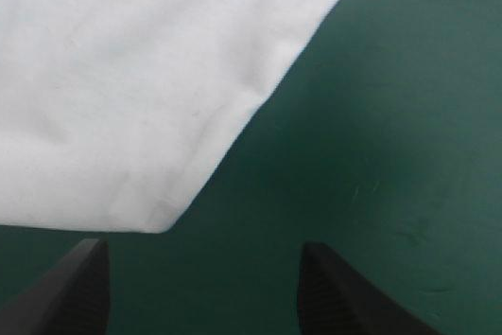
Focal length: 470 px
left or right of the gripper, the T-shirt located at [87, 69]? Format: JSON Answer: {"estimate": "left"}
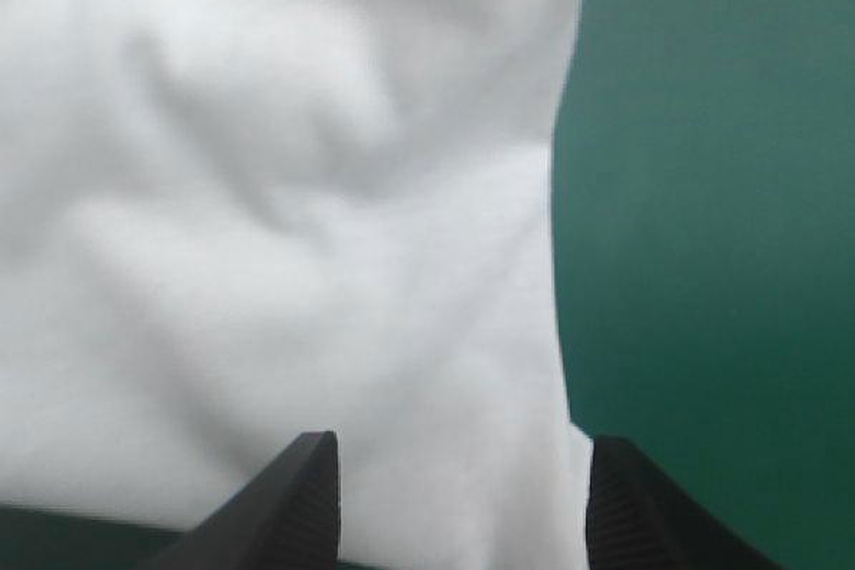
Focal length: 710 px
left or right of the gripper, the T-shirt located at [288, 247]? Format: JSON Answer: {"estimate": "left"}
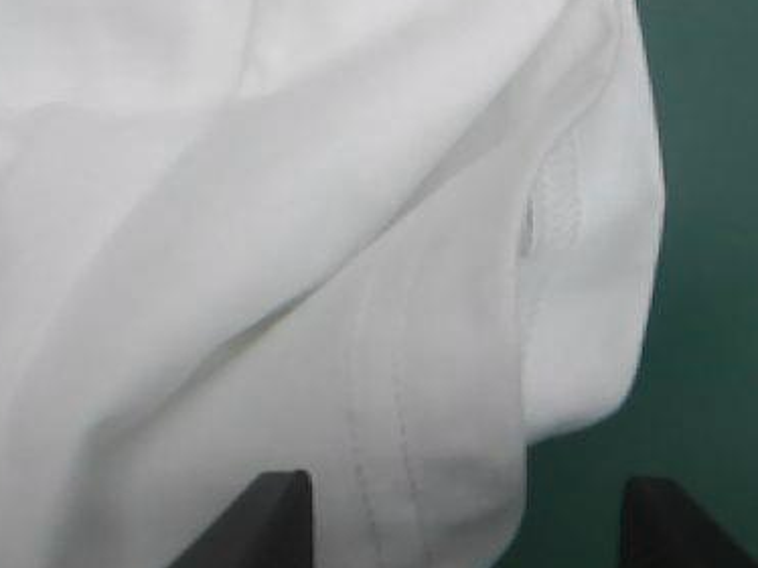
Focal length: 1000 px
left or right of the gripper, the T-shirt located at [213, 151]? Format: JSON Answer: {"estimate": "left"}
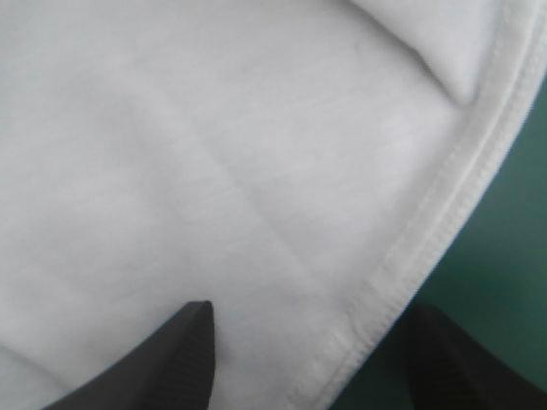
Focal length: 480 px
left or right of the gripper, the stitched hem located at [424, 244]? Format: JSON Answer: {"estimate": "right"}
